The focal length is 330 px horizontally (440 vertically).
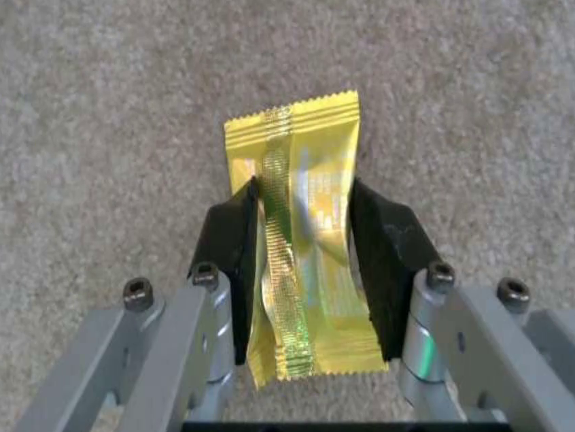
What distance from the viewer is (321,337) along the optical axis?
0.12m

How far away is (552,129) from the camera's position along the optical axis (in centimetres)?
12.6

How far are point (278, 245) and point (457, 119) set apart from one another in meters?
0.08

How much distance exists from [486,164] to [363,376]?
0.08 meters

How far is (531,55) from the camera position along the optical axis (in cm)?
12.6

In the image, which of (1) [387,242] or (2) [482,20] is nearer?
(1) [387,242]

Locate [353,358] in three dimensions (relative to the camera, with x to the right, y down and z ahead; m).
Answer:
(0.024, 0.039, 0.123)

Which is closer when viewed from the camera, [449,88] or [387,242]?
[387,242]

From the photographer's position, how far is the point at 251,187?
11.7cm

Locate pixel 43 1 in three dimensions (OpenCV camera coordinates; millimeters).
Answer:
(-104, -69, 137)

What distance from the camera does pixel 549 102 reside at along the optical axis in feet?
0.41

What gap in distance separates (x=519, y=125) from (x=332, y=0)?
3.11 inches

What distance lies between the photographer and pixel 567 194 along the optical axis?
126 mm

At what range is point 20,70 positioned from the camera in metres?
0.14

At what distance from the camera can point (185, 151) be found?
13.5 cm

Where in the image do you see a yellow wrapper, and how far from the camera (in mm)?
[302,160], 123 mm

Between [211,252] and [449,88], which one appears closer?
[211,252]

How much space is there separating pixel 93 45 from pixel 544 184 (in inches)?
7.23
